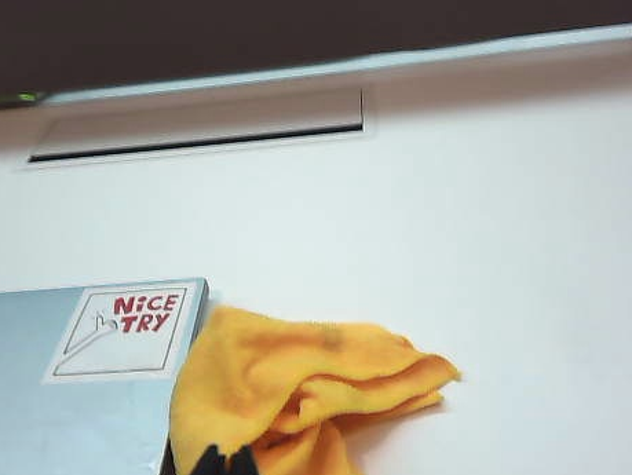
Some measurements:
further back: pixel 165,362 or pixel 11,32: pixel 11,32
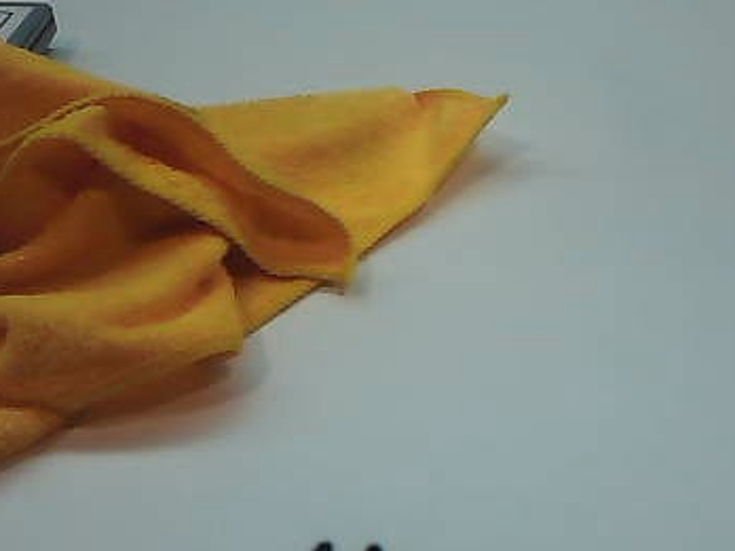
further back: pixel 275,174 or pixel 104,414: pixel 275,174
